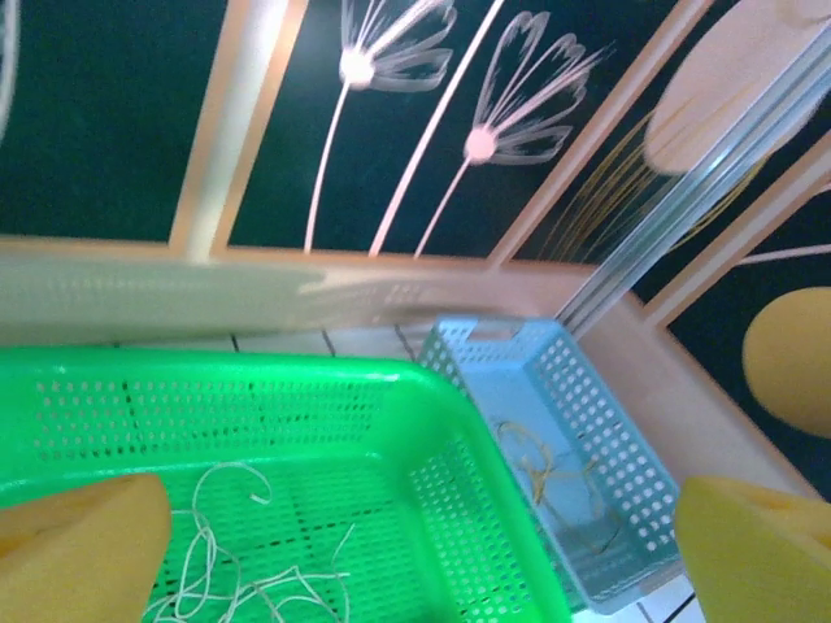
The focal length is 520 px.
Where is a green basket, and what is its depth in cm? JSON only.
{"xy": [370, 444], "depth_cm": 45.9}
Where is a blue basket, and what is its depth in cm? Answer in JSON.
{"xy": [599, 489], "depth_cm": 58.2}
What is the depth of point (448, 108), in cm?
40.4
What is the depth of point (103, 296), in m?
0.384
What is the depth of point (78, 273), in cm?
35.9
